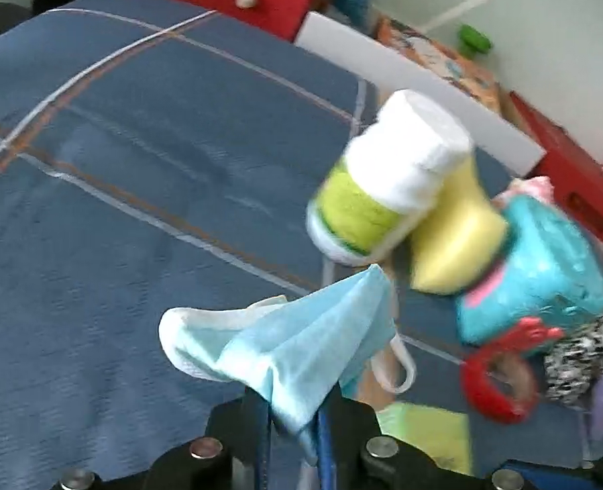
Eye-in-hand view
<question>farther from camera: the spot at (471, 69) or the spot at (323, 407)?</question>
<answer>The spot at (471, 69)</answer>
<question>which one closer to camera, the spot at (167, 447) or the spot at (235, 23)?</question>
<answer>The spot at (167, 447)</answer>
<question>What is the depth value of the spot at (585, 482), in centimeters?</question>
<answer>13.6 cm</answer>
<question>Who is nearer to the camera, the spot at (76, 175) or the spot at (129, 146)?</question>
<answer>The spot at (76, 175)</answer>
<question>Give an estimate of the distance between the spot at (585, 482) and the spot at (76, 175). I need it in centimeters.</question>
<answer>30.2 cm</answer>
